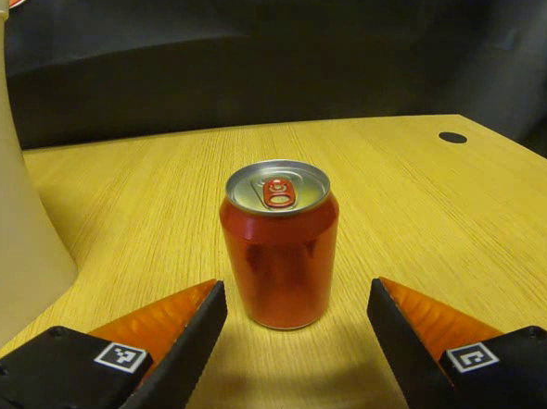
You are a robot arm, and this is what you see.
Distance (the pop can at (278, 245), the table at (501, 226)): 24.3 cm
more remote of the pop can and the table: the table
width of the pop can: 5.2 cm
